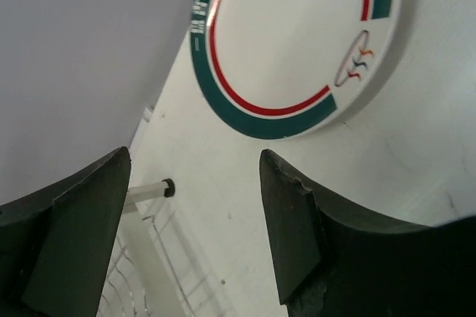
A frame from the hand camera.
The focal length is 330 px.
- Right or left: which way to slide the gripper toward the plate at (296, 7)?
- Right
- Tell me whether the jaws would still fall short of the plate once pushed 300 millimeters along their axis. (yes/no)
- No
